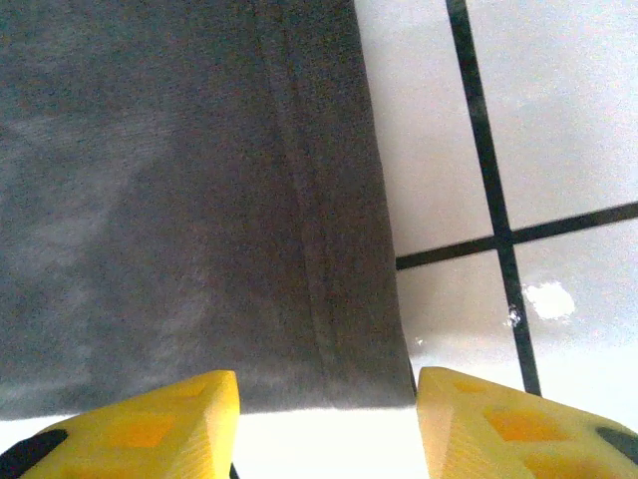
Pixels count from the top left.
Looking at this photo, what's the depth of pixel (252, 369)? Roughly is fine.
12 centimeters
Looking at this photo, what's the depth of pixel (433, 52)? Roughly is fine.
9 centimeters
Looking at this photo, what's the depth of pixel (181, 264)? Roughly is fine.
11 centimeters
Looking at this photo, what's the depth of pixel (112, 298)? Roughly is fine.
12 centimeters
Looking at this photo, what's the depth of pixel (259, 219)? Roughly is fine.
10 centimeters
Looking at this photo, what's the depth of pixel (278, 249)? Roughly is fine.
11 centimeters
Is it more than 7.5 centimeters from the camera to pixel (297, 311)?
yes
